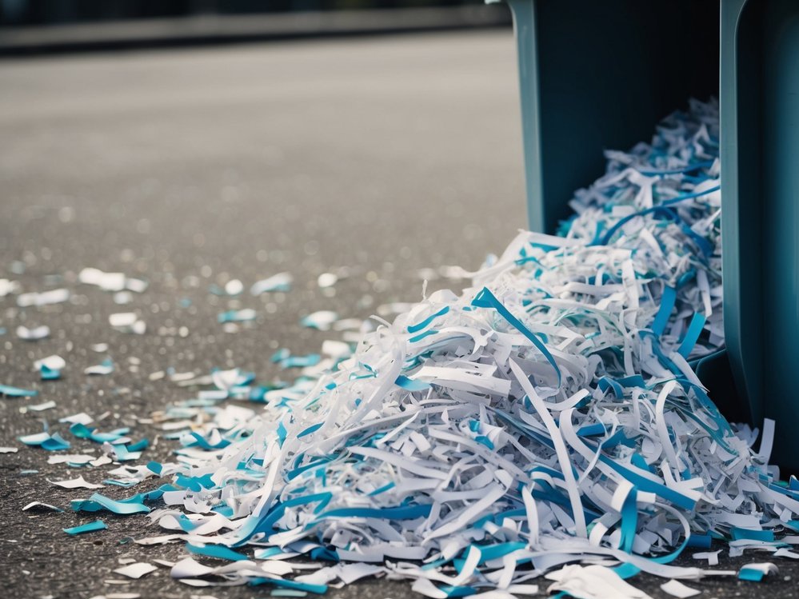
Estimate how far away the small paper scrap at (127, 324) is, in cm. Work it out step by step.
Opposite edges: (108, 318), (146, 325)
Real size ≈ 15.8 cm
Size in the image = √((146 − 108)² + (325 − 318)²) = 39 px
Focal length ≈ 1130 px
Distance from the camera = focal length × real size / size in the image = 1130 × 15.8 / 39 = 457.8 cm
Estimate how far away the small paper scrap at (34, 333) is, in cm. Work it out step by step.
Opposite edges: (16, 333), (49, 333)
Real size ≈ 13.5 cm
Size in the image = 49 − 16 = 33 px
Distance from the camera = focal length × real size / size in the image = 1130 × 13.5 / 33 = 462.3 cm
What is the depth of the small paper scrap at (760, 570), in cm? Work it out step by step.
Opposite edges: (737, 573), (778, 571)
Real size ≈ 8.7 cm
Size in the image = √((778 − 737)² + (573 − 571)²) = 41 px
Distance from the camera = focal length × real size / size in the image = 1130 × 8.7 / 41 = 239.8 cm
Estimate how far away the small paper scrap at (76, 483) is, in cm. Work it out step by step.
Opposite edges: (50, 483), (102, 484)
Real size ≈ 13.6 cm
Size in the image = √((102 − 50)² + (484 − 483)²) = 52 px
Distance from the camera = focal length × real size / size in the image = 1130 × 13.6 / 52 = 295.5 cm
